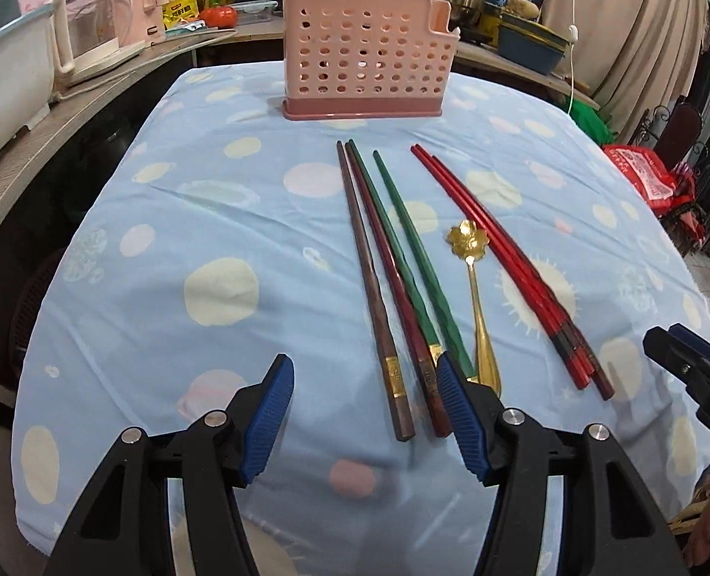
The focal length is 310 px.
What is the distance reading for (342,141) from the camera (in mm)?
257

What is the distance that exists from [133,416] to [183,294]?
7.6 centimetres

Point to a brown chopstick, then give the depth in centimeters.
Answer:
[371, 273], 17.4 centimeters

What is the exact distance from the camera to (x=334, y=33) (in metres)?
0.210

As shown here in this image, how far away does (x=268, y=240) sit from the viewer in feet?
0.604

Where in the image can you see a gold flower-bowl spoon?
(472, 278)

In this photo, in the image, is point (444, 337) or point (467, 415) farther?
point (444, 337)

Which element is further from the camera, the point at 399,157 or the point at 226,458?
the point at 399,157

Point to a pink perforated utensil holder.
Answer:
(363,63)

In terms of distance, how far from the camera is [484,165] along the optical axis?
257 mm

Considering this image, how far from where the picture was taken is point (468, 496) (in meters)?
0.110

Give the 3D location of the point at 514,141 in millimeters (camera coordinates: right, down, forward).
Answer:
(190, -175, 301)

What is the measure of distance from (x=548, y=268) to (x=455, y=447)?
0.145 metres

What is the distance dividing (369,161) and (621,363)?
0.254 meters

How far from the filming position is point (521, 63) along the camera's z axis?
0.591m

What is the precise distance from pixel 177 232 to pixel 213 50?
65.1 cm

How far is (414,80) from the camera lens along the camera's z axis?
0.270 meters

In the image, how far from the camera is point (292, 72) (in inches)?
9.45

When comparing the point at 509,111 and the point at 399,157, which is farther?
the point at 509,111

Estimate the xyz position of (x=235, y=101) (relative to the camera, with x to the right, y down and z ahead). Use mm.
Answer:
(-151, -230, 309)

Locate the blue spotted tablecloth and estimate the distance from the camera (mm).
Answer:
[163, 252], 173 mm
